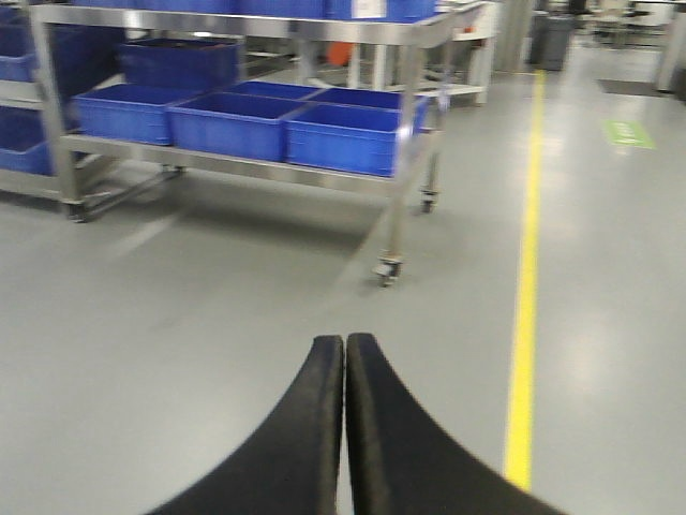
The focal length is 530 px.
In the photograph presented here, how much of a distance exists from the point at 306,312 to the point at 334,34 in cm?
91.4

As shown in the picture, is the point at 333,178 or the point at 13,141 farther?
the point at 13,141

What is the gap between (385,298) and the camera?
6.274 feet

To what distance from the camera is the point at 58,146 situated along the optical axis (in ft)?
7.513

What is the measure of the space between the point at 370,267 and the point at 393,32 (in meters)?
0.890

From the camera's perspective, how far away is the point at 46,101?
7.228ft

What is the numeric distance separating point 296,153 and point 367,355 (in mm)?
1962

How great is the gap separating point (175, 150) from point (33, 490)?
1.309m

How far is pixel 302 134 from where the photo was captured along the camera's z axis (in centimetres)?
198.0

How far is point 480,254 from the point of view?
223.5 cm

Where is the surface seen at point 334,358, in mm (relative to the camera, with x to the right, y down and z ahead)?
(-2, 23, 102)

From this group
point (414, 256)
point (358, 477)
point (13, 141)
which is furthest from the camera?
point (13, 141)

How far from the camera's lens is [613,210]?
8.849 feet

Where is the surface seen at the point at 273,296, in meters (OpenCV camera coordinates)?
(-0.249, 0.205, 1.905)

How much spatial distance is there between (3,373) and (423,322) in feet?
4.144

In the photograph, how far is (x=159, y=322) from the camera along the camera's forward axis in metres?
1.754

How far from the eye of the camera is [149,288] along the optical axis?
194.4cm

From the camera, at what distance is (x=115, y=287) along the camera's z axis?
1.946 m

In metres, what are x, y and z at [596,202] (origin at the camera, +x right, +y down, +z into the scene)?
(1.326, -0.196, 2.795)

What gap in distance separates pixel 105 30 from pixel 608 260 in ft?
8.078

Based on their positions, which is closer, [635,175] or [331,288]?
[331,288]

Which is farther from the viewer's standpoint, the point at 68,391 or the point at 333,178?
the point at 333,178

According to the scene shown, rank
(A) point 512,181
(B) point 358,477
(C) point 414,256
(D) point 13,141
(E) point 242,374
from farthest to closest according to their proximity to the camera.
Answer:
(A) point 512,181, (D) point 13,141, (C) point 414,256, (E) point 242,374, (B) point 358,477
